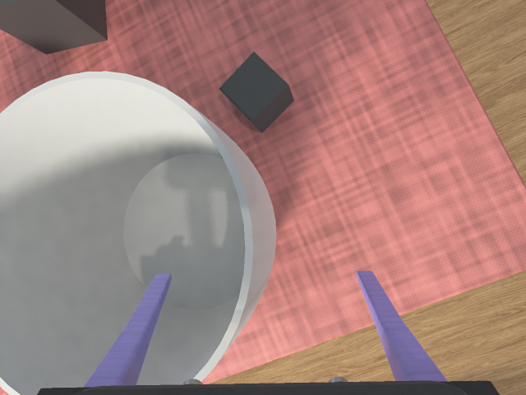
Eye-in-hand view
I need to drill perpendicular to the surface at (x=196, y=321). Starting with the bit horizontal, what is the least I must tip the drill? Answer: 15°
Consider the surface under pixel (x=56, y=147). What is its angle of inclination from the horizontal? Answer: 87°
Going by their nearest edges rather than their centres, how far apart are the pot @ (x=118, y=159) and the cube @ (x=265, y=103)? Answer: 2.0 centimetres
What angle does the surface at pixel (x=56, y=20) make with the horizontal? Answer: 90°
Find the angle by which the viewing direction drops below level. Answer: 78°
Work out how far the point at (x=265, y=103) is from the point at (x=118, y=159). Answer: 10.0 centimetres
